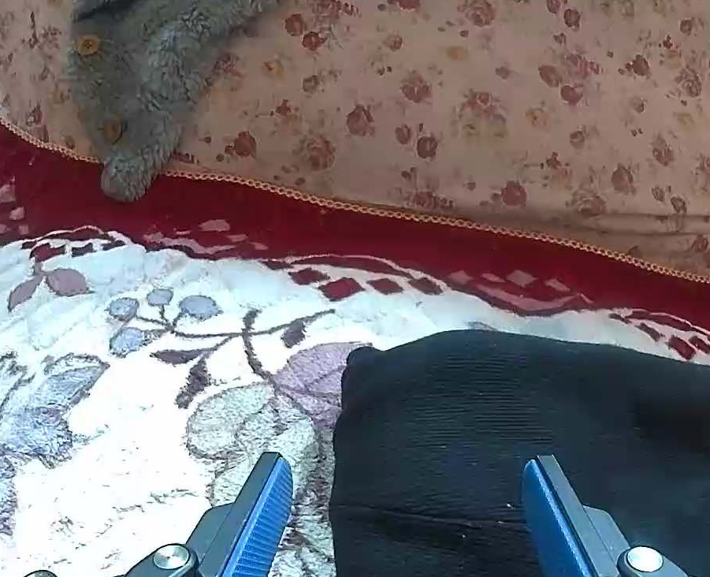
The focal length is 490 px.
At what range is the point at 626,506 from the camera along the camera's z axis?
0.152 m

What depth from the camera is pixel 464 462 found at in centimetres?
16.0

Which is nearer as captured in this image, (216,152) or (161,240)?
(161,240)

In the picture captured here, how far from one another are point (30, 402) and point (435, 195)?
376 millimetres

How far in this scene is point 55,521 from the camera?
176 mm

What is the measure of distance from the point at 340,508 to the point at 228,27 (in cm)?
44.1

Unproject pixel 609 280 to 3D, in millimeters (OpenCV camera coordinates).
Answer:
(238, -13, 412)

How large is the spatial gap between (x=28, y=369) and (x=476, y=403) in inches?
10.23

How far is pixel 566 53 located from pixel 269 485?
501 millimetres

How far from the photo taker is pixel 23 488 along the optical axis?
0.606 feet

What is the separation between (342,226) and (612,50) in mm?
351

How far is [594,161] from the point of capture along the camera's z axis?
1.401 feet

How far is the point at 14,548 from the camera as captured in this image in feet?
0.525

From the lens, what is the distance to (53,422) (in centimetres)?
21.7

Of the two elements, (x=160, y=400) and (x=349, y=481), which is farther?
(x=160, y=400)

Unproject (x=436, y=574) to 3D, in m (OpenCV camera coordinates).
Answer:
(0.024, 0.089, 0.132)

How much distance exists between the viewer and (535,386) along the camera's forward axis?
0.603 feet

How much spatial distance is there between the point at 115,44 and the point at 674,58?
24.09 inches

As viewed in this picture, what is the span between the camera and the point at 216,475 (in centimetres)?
20.9

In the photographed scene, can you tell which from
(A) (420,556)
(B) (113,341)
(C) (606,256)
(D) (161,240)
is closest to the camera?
(A) (420,556)

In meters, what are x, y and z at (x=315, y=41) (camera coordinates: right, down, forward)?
(-0.044, -0.250, 0.444)

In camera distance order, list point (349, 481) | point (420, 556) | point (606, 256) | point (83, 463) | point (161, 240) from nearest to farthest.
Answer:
point (420, 556) → point (349, 481) → point (83, 463) → point (161, 240) → point (606, 256)

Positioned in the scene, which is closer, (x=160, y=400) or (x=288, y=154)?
(x=160, y=400)
